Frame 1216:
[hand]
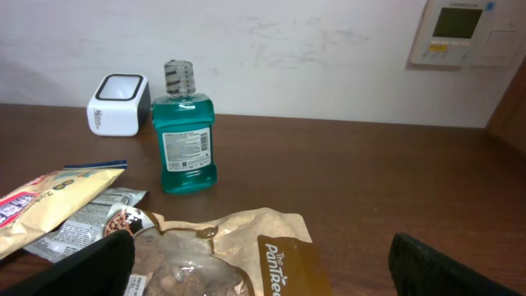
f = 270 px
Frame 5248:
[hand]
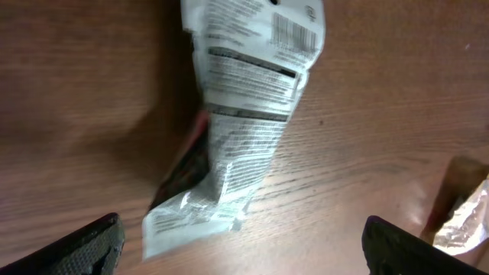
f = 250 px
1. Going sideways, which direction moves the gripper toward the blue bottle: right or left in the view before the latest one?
Left
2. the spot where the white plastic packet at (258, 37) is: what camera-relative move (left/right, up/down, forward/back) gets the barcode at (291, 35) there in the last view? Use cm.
1.5 centimetres to the left, then 0.4 centimetres down, then 0.8 centimetres back
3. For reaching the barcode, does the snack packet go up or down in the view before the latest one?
Up
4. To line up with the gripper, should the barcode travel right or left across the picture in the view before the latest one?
Right
